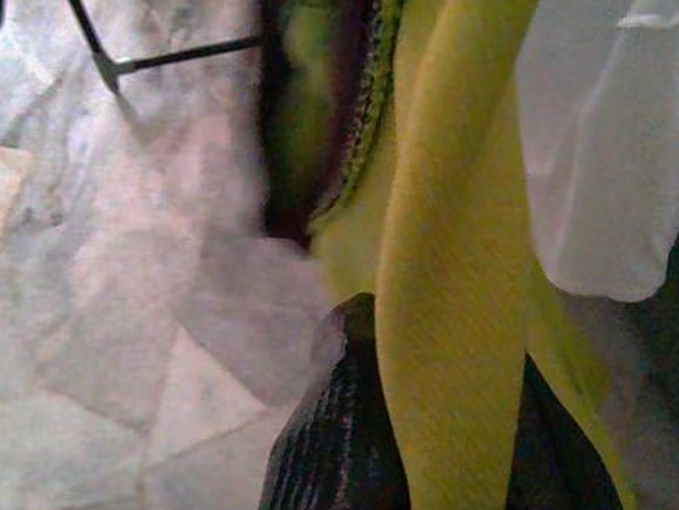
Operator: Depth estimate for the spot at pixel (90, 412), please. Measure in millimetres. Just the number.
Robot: 777
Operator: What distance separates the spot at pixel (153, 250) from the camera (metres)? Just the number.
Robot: 0.866
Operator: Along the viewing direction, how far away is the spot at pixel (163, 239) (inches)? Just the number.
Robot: 34.4
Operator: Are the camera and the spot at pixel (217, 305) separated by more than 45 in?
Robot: nope
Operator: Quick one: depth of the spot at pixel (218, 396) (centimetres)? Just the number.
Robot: 78.4
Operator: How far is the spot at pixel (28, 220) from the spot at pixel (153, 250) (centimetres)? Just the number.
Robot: 19.8
